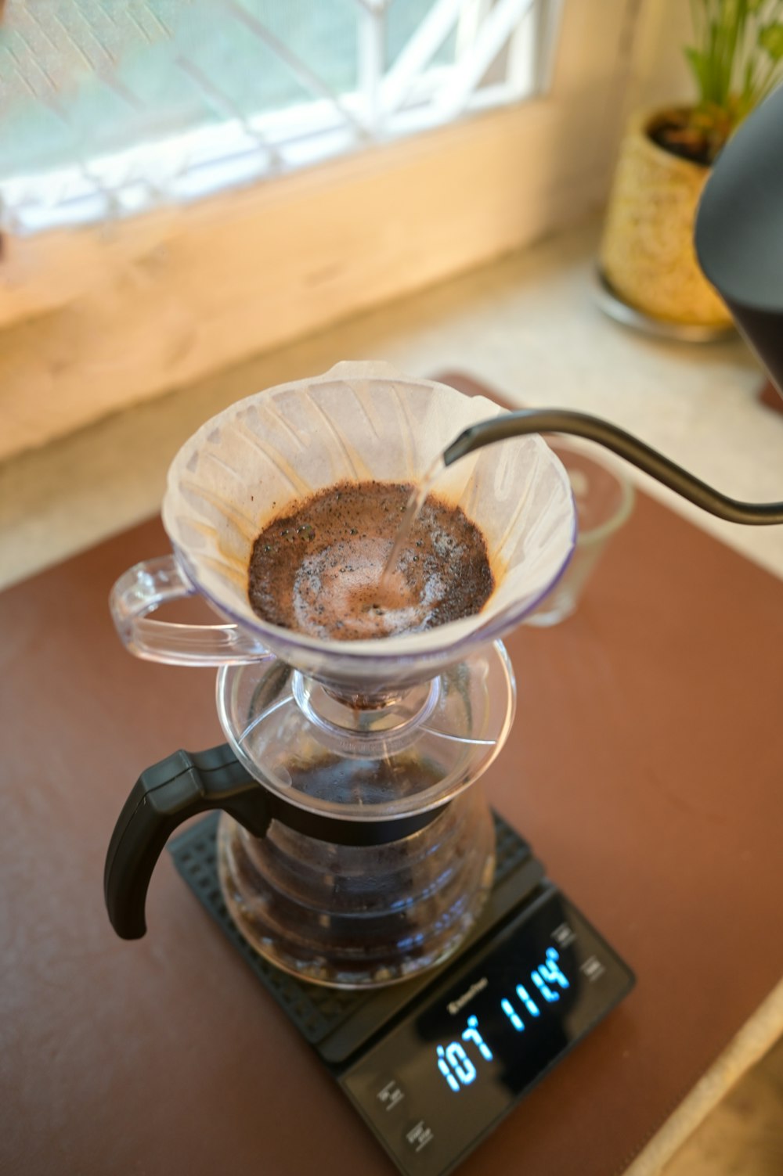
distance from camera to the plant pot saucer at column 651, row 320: 713 mm
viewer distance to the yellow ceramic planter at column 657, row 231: 668 mm
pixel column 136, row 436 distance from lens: 630 mm
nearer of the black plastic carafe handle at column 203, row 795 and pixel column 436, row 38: the black plastic carafe handle at column 203, row 795
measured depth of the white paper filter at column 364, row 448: 370 mm
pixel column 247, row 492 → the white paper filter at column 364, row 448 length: 38 mm
